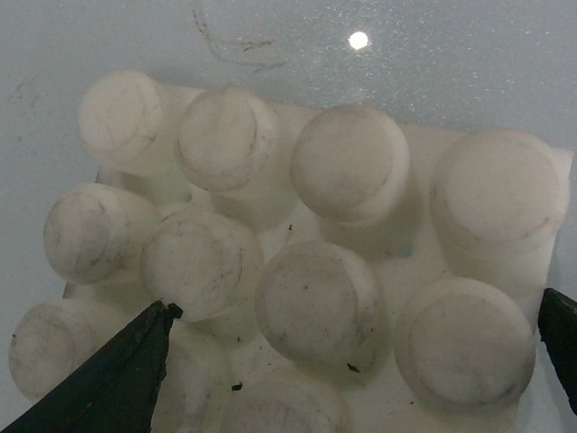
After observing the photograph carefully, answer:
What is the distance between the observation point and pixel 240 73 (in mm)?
138

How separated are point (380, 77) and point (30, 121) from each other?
0.411ft

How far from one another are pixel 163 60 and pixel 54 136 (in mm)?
49

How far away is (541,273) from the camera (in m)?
0.09

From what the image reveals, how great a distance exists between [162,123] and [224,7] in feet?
0.18

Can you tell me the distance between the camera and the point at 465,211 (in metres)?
0.09

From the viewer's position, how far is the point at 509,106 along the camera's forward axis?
11.3 cm

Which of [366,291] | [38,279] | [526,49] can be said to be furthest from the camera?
[38,279]

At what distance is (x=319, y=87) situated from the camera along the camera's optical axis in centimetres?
13.0

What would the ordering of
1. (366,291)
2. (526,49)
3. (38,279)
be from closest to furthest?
(366,291) → (526,49) → (38,279)

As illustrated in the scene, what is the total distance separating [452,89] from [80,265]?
0.11 metres

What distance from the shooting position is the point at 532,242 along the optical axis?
0.269 feet

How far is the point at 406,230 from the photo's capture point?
10.3 cm

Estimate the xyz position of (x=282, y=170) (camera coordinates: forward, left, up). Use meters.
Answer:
(0.109, 0.001, 0.011)

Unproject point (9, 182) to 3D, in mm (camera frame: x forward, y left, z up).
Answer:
(161, 101, 12)

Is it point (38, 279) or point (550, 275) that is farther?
point (38, 279)

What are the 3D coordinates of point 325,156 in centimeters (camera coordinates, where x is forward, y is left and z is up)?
(9.5, -0.8, 1.3)

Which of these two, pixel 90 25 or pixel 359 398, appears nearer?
pixel 359 398

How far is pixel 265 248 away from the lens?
113 millimetres

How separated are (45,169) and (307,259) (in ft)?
0.37

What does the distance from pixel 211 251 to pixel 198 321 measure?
0.077ft

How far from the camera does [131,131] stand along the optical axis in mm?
113

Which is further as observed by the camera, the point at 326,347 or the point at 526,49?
the point at 526,49
